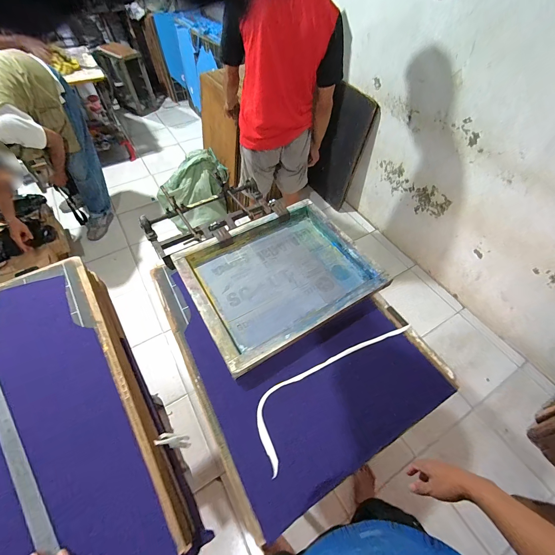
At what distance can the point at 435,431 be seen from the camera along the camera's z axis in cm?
141.1

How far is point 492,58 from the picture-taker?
1146mm

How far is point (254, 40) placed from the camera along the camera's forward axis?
3.538 ft

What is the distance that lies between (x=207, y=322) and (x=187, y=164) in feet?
5.299

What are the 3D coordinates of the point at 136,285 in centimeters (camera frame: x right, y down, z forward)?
(-94.7, 5.2, 189.2)

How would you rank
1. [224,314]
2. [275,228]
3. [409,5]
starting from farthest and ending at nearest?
[409,5] → [275,228] → [224,314]

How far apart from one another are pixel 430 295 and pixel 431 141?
3.223 ft

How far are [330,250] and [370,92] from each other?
1347mm

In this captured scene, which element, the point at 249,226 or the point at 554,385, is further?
the point at 554,385

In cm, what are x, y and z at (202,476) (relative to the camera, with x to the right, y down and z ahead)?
(-35.4, 94.1, 133.1)

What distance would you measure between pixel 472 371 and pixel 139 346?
1851 mm

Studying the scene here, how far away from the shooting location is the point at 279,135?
1.369 meters

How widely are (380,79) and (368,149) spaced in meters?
0.410

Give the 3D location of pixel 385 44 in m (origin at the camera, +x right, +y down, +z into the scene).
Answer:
(0.595, -1.285, 1.554)

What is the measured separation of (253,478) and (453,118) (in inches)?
68.56

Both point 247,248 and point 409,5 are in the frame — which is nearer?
point 247,248

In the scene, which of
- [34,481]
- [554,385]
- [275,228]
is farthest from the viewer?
[554,385]

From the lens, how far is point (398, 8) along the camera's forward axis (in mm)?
1401

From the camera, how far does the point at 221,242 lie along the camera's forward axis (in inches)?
40.13

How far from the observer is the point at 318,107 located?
4.379 ft

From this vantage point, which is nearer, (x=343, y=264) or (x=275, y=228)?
(x=343, y=264)

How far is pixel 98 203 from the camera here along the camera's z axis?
2046 mm

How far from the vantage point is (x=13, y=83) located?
4.443 ft
